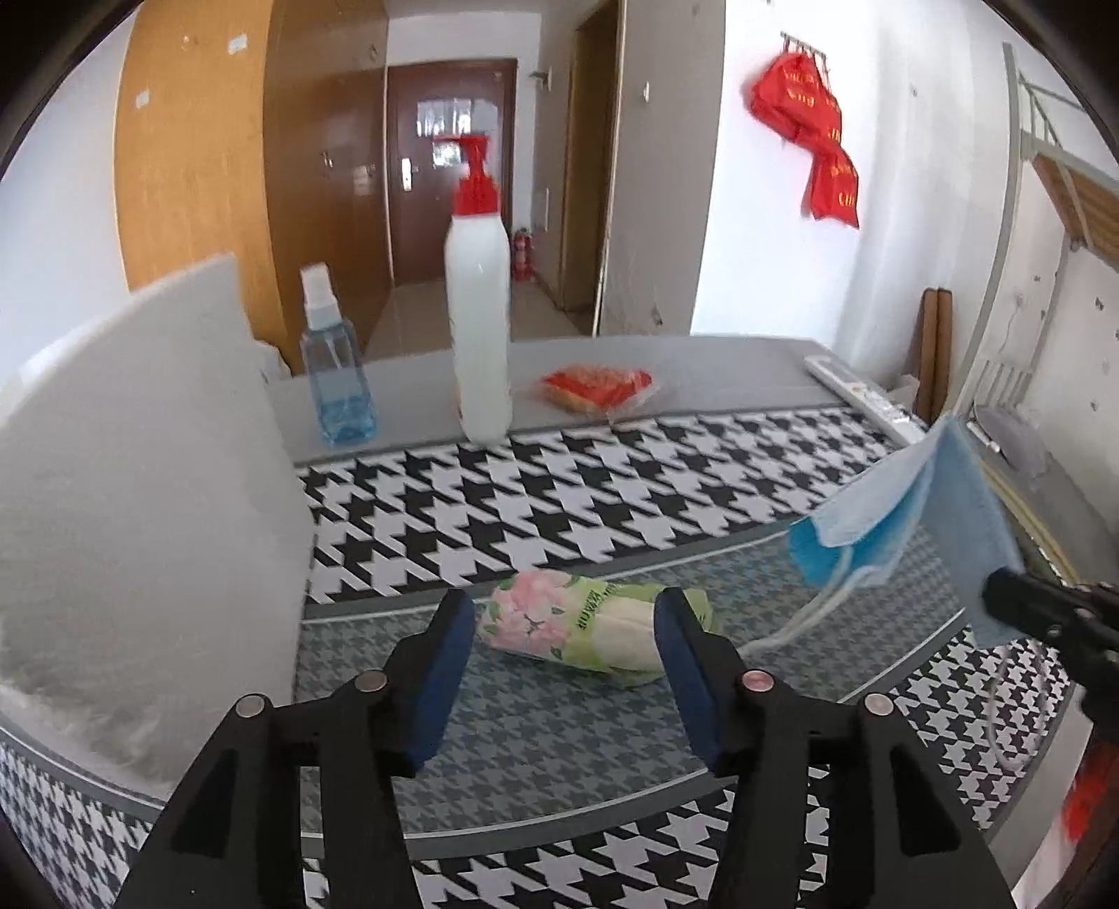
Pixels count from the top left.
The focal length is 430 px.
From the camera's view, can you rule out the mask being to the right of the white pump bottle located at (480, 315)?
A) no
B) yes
A) no
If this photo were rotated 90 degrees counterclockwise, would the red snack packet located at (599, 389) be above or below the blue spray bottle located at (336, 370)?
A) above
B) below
A) above
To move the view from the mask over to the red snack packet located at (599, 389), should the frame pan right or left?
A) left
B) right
A) left
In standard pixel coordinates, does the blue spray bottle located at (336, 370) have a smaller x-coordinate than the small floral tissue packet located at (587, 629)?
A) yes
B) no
A) yes
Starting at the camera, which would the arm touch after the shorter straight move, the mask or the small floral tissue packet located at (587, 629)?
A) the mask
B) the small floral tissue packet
A) the mask
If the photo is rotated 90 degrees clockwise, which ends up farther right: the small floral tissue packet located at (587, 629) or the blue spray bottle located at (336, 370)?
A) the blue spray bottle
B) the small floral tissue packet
A) the blue spray bottle
